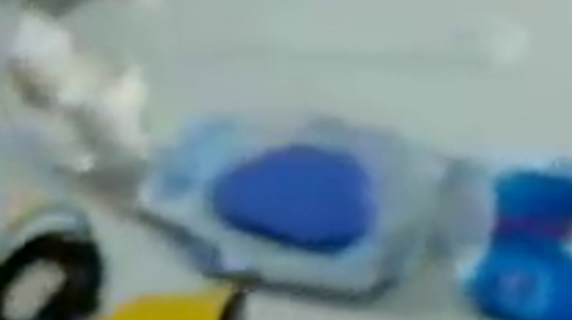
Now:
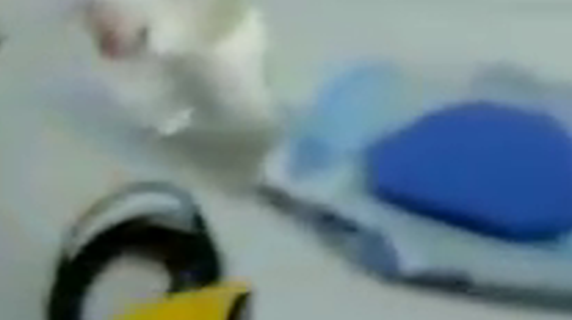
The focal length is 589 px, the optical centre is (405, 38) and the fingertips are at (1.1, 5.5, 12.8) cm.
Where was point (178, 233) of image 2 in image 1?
[75, 245]
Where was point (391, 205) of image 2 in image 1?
[227, 223]
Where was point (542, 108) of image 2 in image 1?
[347, 150]
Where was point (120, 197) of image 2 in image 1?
[34, 216]
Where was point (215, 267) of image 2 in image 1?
[99, 271]
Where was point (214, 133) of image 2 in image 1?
[105, 169]
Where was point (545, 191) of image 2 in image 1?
[339, 214]
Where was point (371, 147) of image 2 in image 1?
[218, 178]
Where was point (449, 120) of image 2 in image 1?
[277, 159]
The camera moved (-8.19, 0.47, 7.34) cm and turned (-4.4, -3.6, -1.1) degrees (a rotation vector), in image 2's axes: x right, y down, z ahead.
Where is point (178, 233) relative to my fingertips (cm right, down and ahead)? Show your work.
In image 1: (75, 245)
Lens distortion: too large to triangulate
Depth by eye: about 28.1 cm
Right of the camera: about -12.0 cm
Down from the camera: about 10.3 cm
From the fingertips = (right, down, depth) - fingertips = (-12.0, 10.3, 28.1) - (1.1, 5.5, 12.8) = (-13.1, 4.8, 15.3) cm
Between the fingers? no
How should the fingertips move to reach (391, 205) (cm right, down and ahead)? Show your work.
In image 1: (227, 223)
Lens distortion: too large to triangulate
Depth by eye: about 27.2 cm
Right of the camera: about -0.7 cm
Down from the camera: about 8.0 cm
From the fingertips = (right, down, depth) - fingertips = (-0.7, 8.0, 27.2) - (1.1, 5.5, 12.8) = (-1.8, 2.5, 14.4) cm
Between the fingers? no
